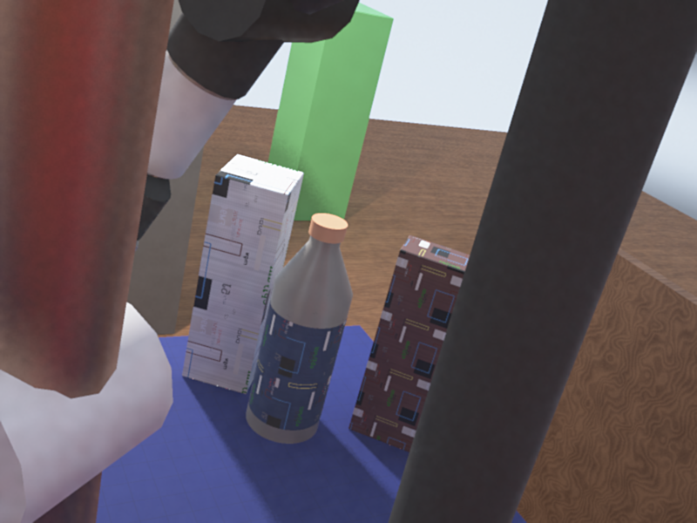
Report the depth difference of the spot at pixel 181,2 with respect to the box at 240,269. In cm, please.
-24.6 cm

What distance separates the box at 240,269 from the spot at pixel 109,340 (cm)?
32.8 cm

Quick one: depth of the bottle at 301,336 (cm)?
62.5 cm

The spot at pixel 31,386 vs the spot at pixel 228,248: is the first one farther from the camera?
nope

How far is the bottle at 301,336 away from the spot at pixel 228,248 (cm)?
10.7 cm

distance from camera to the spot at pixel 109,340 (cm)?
34.4 cm

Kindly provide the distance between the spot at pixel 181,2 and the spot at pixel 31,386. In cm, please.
22.7 cm

